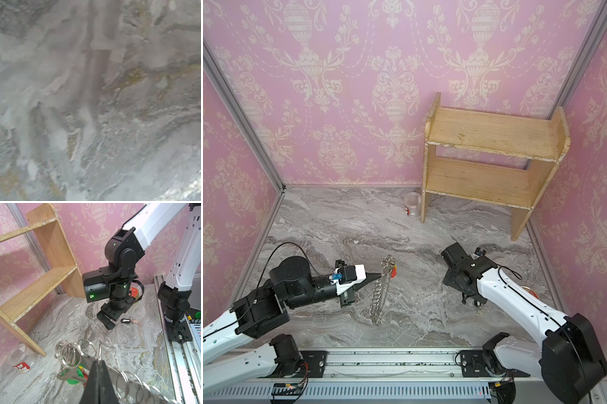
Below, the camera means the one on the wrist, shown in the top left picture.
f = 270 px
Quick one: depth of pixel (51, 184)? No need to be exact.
0.18 metres
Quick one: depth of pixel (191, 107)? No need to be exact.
0.15 metres
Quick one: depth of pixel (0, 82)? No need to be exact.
0.18 metres
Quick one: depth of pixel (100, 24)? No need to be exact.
0.16 metres
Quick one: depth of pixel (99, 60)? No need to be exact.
0.16 metres
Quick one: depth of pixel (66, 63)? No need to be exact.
0.17 metres
